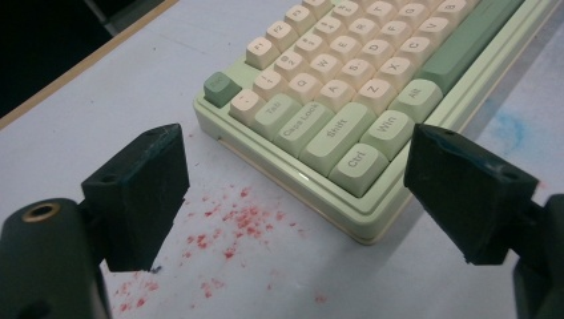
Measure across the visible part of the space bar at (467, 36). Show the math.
Real size ≈ 1.7 cm
Opposite edges: (457, 28), (482, 49)
Size in the image = √((482 - 457)² + (49 - 28)²) = 33 px
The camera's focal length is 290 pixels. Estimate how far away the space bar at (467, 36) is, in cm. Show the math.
Distance from the camera = focal length × real size / size in the image = 290 × 1.7 / 33 = 14.9 cm
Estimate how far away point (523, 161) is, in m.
0.13
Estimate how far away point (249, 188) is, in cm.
17.3
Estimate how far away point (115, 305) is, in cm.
15.4
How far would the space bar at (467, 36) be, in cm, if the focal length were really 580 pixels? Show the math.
Distance from the camera = focal length × real size / size in the image = 580 × 1.7 / 33 = 29.9 cm
